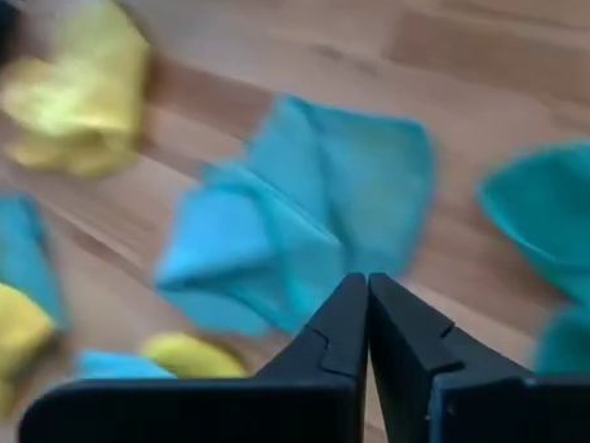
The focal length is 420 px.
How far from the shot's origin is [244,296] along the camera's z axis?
283 mm

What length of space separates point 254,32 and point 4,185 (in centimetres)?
33.4

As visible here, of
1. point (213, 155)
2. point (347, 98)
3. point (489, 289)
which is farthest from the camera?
point (213, 155)

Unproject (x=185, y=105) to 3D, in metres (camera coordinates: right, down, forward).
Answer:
(-0.095, -0.102, 0.376)

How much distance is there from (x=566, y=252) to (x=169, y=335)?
0.291m

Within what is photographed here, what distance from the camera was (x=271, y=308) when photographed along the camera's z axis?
0.889 ft

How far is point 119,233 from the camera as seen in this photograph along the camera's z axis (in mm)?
390

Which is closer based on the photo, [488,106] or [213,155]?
[488,106]

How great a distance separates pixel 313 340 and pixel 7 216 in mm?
477

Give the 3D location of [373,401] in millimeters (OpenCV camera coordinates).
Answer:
(51, 114, 264)

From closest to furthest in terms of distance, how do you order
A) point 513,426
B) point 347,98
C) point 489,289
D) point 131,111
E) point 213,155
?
1. point 513,426
2. point 489,289
3. point 347,98
4. point 213,155
5. point 131,111

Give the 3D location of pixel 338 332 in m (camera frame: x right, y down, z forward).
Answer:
(0.008, 0.019, 0.071)

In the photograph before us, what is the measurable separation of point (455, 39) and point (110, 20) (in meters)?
0.324

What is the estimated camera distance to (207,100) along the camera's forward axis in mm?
365

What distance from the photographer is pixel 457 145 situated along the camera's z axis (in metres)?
0.260

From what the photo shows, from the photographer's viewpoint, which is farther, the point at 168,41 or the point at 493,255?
the point at 168,41

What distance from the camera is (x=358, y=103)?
297 millimetres

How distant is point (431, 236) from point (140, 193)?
0.259 metres

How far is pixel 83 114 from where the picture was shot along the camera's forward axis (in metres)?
0.383

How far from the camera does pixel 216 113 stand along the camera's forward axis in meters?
0.358

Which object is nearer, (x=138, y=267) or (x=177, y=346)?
(x=177, y=346)

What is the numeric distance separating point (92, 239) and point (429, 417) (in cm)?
40.4

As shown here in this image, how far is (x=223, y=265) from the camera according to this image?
0.280 metres
